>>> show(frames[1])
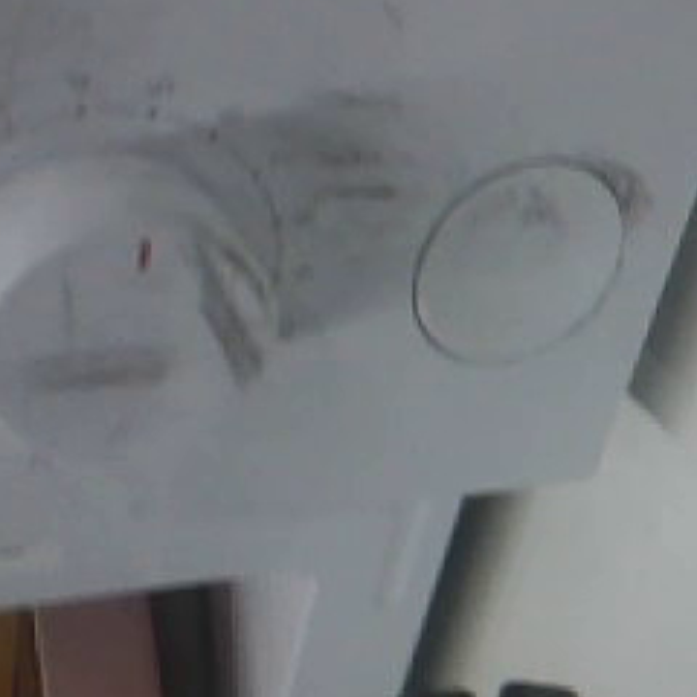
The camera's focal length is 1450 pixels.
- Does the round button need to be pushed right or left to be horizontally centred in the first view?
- Left
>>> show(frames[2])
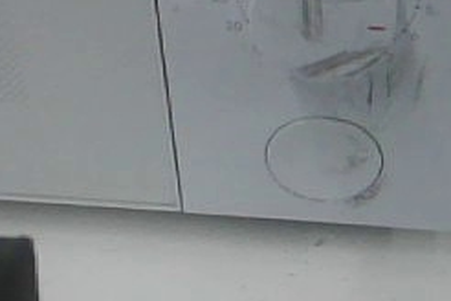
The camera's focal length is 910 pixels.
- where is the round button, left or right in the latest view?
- Right
